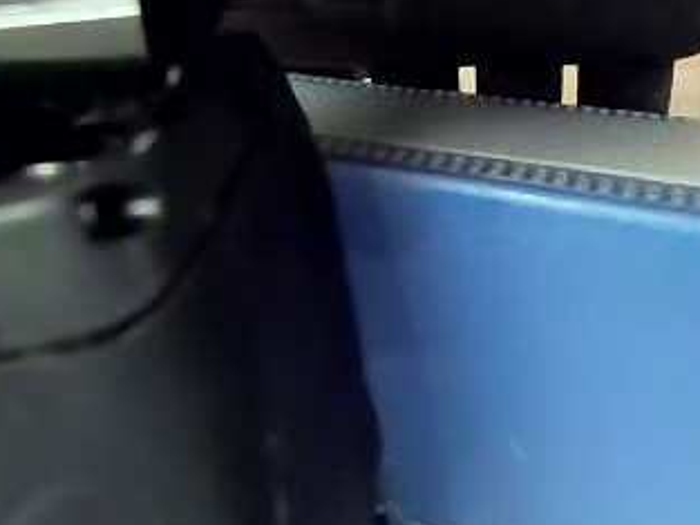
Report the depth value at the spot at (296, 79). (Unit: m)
around 0.084 m

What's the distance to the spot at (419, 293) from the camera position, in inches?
around 2.9 in

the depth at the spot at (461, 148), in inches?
around 2.8 in

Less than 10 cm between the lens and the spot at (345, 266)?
yep

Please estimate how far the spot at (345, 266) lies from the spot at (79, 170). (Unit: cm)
around 3.3 cm

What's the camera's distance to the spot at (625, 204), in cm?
around 6.0 cm

